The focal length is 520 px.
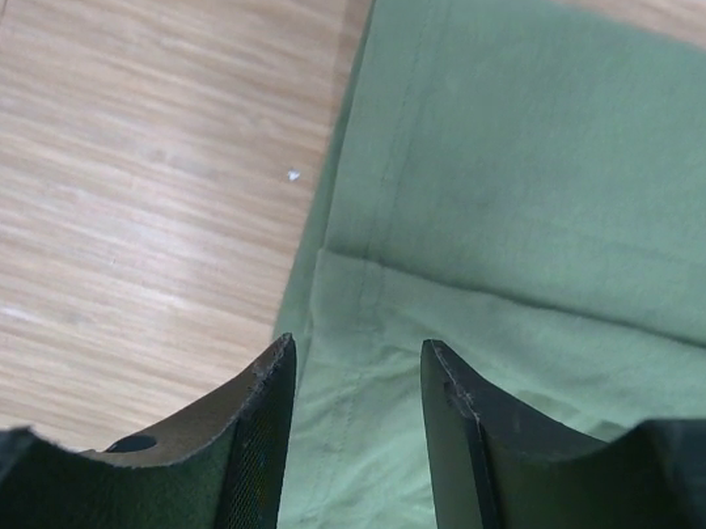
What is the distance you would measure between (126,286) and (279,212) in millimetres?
64

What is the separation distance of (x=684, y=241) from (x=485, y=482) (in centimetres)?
15.8

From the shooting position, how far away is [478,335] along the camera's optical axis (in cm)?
19.5

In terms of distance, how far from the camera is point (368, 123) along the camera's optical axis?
0.177 m

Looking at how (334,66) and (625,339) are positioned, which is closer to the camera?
(334,66)

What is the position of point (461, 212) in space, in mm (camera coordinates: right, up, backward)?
(39, 18, -184)

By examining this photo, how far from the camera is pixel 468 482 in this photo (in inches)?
3.22

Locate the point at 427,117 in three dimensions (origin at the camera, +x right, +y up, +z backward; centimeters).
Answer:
(2.6, 5.0, -17.6)

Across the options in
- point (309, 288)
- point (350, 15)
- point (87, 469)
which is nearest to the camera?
point (87, 469)

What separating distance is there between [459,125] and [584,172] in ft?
0.158

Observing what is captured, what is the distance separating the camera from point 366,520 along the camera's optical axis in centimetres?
21.5

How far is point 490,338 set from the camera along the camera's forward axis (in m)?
0.195

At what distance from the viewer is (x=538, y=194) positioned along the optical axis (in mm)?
182

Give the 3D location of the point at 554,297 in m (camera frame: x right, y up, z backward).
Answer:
(0.076, -0.013, -0.191)

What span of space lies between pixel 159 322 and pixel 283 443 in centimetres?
9.4

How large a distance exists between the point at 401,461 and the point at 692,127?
166mm

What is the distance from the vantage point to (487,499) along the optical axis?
7.2 cm

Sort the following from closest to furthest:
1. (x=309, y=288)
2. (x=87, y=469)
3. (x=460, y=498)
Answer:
(x=87, y=469), (x=460, y=498), (x=309, y=288)

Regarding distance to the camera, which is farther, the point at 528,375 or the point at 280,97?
the point at 528,375

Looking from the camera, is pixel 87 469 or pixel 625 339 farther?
pixel 625 339

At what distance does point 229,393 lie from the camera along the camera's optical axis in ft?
0.335

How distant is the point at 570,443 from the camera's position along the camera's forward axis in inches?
2.81

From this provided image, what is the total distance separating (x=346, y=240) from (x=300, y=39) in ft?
0.224
